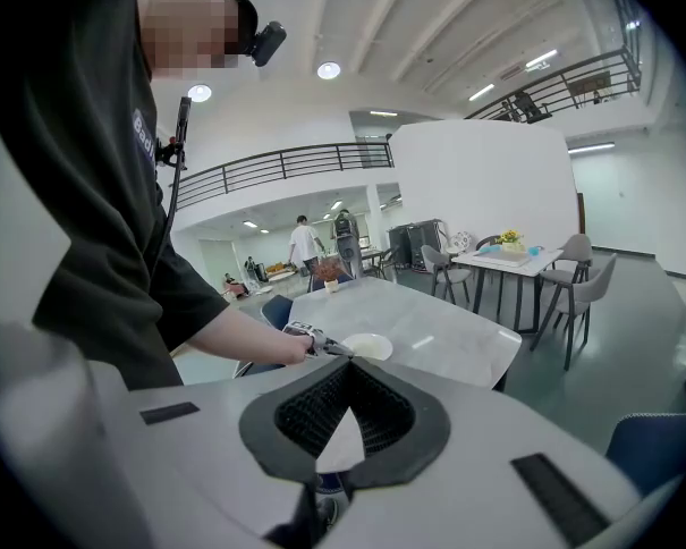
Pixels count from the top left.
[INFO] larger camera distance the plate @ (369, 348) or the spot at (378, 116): spot at (378, 116)
